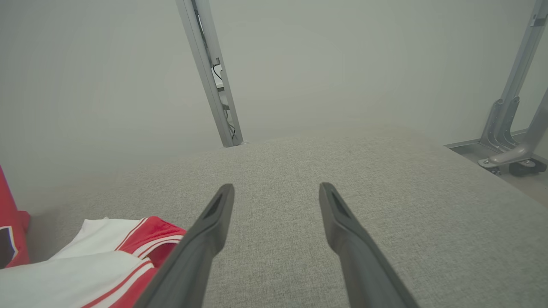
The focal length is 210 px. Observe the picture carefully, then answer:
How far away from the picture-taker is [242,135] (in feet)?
2.322

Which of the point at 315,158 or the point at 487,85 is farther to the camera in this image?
the point at 487,85

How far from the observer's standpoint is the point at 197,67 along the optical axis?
0.575 meters

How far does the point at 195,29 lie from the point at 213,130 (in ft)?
0.905

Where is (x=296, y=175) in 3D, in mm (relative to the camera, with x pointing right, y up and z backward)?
(30, -4, -280)

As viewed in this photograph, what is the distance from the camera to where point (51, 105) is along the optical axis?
0.565 m

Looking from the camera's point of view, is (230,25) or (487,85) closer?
(230,25)

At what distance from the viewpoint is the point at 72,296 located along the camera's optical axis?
138mm

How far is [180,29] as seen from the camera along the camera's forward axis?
1.716 feet

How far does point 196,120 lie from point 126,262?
1.820 ft

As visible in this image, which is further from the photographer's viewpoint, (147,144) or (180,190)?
(147,144)

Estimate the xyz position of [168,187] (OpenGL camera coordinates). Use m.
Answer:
(-0.150, -0.021, -0.299)

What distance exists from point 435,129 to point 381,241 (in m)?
0.800

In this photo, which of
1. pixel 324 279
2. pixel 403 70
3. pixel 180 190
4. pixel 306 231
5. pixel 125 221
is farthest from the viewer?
pixel 403 70

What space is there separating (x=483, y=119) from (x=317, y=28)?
727 mm

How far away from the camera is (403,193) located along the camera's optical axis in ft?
0.744

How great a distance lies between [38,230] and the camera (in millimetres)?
258

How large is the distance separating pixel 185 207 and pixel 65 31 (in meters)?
0.613

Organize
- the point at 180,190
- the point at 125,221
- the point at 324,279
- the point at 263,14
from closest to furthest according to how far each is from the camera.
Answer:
1. the point at 324,279
2. the point at 125,221
3. the point at 180,190
4. the point at 263,14

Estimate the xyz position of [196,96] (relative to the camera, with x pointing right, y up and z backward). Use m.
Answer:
(-0.227, 0.222, -0.613)

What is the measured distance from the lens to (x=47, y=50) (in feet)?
1.634

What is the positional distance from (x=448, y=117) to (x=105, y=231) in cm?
99.9

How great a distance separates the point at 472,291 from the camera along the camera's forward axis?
13.7cm
